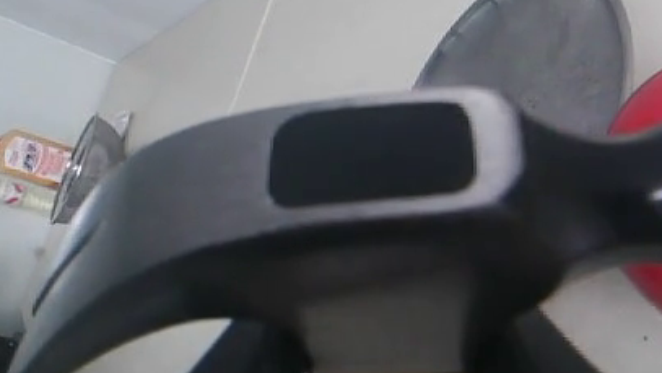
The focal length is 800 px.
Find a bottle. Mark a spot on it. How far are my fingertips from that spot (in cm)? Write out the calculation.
Where the fingertips would meet: pixel (388, 343), depth ≈ 12.0 cm
Bottle: pixel (28, 157), depth ≈ 162.5 cm
Forward = object depth - fingertip depth = 162.5 - 12.0 = 150.5 cm
Right of the fingertips ≈ -70.6 cm
Down from the fingertips ≈ 4.6 cm
Distance = √(forward² + right² + down²) = √(150.5² + (-70.6)² + 4.6²) = 166.3 cm
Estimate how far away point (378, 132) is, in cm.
7.6
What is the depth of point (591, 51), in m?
0.393
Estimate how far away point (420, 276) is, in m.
0.075
